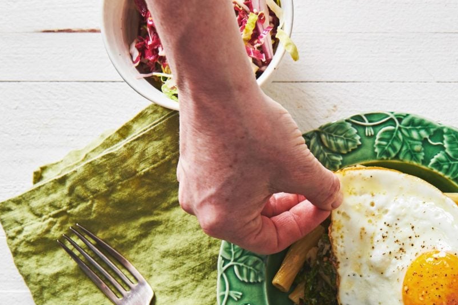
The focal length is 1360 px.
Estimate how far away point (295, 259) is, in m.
0.83
